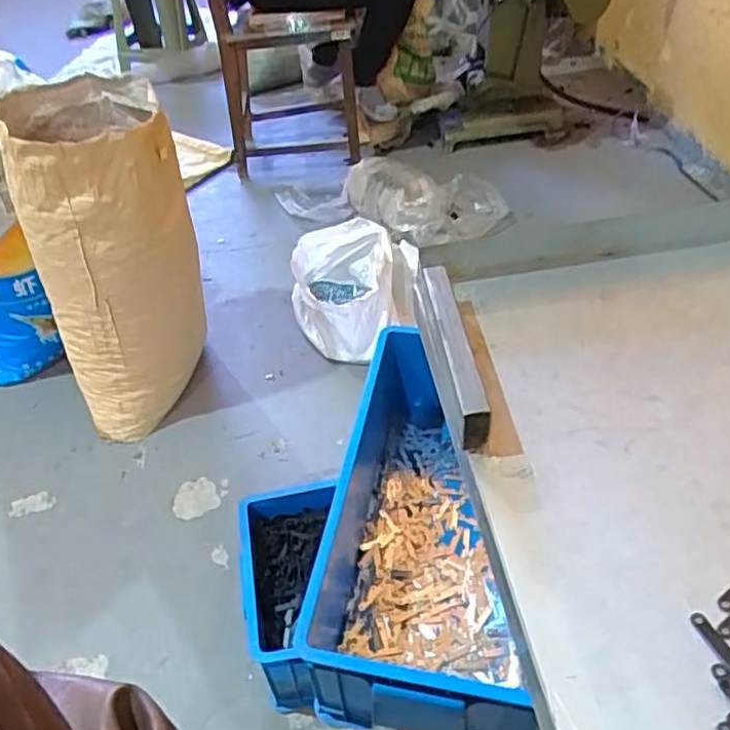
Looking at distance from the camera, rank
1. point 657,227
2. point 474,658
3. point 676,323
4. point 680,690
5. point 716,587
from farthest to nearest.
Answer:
point 474,658
point 657,227
point 676,323
point 716,587
point 680,690

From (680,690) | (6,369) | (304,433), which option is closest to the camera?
(680,690)

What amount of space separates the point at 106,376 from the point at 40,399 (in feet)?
1.08

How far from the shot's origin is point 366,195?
93.13 inches

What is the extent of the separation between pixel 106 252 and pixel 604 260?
98.8 cm

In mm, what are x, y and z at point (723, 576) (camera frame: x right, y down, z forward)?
(208, 123, 410)

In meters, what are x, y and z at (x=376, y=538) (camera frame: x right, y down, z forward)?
(0.017, 0.281, 1.116)

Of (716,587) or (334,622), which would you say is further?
(334,622)

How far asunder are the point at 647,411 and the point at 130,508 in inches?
50.17

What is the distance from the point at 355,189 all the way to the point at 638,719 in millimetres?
2144

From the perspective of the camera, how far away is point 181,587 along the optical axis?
4.503 feet

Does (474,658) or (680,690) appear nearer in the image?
(680,690)

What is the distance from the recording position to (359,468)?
47.84 inches

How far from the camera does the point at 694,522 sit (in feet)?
1.44

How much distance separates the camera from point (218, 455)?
5.218ft

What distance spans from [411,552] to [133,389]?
776mm

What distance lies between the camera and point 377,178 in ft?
7.62

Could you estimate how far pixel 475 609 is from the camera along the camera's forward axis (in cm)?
102.8

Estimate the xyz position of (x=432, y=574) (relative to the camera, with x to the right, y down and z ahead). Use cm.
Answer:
(10.5, 32.6, 107.6)

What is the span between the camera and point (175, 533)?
4.774ft

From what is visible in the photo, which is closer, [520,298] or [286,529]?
[520,298]

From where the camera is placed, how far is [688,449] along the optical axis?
0.48 m

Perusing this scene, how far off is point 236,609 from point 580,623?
1012 mm
